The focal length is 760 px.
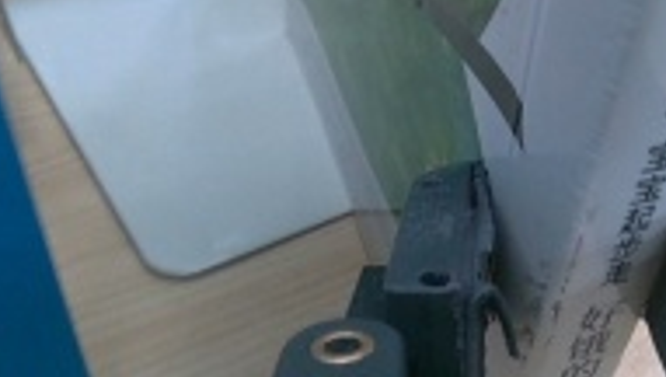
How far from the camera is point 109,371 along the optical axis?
6.72 inches

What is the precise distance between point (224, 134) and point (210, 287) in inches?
2.05

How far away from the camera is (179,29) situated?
0.842ft

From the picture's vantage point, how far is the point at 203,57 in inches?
9.72

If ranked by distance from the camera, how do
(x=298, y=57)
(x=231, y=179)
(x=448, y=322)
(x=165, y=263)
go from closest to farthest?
(x=448, y=322)
(x=165, y=263)
(x=231, y=179)
(x=298, y=57)

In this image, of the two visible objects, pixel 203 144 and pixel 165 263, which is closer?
pixel 165 263

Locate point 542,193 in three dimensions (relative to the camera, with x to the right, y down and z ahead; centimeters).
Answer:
(2.3, 0.1, 8.1)

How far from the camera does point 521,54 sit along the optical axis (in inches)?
3.19

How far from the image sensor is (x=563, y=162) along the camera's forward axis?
7.5 cm

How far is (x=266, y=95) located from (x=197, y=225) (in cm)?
5.3

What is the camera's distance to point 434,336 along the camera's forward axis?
73 millimetres

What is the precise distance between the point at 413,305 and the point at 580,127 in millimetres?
24

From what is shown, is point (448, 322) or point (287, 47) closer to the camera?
point (448, 322)

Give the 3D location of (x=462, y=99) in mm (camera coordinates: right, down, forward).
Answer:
(17, -12, 100)

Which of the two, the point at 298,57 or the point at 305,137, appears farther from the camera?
the point at 298,57

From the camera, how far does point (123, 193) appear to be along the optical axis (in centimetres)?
20.4

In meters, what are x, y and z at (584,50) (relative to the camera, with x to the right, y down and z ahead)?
(0.024, -0.013, 0.068)

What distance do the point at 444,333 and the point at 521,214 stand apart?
2.2 centimetres

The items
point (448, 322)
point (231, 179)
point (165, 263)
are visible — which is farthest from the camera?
point (231, 179)

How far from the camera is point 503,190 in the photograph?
0.298 feet

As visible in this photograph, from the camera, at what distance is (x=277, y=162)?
21.4cm

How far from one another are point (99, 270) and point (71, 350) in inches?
1.91

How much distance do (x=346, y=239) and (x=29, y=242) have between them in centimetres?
8.9
